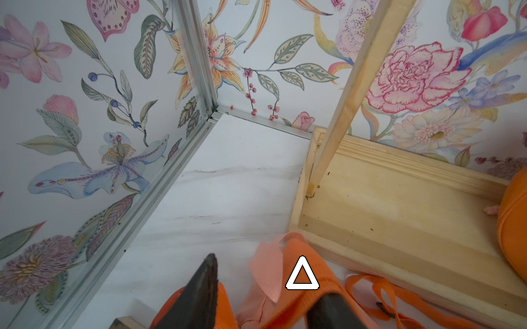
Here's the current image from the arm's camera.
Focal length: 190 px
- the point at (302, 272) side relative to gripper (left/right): right
